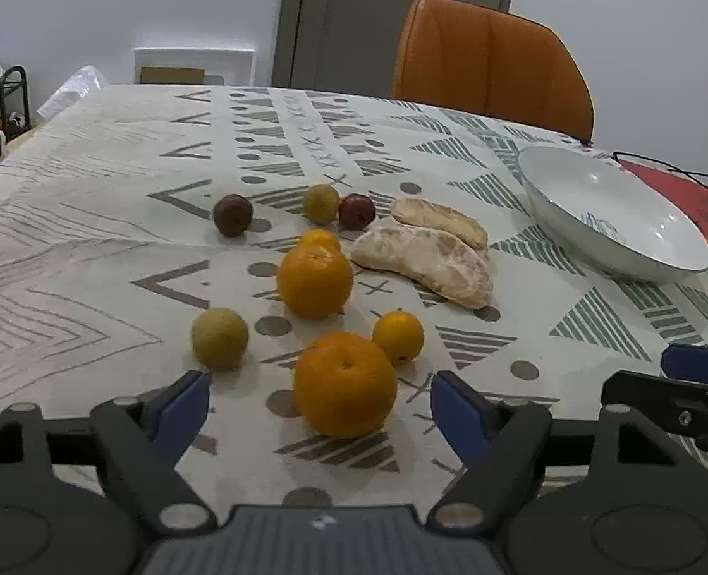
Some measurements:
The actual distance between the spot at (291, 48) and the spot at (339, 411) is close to 170.5 centimeters.
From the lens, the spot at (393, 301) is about 26.6 centimeters away.
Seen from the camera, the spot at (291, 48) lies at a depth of 158.3 centimeters.
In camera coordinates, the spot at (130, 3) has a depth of 133.7 centimeters.
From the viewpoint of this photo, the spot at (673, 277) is 31.2 centimeters away.
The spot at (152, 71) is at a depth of 147.9 centimeters.
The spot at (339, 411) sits 17.3 centimeters from the camera.
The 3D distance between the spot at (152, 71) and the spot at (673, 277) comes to 171.7 centimeters.
